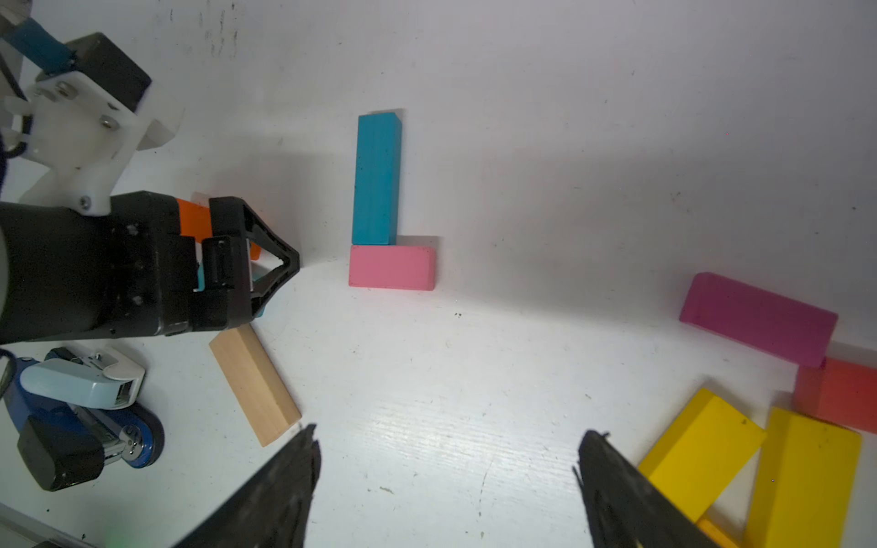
1. Estimate the distance between the fingertips and the magenta block at 759,318. Use millimeters. Digits only.
183
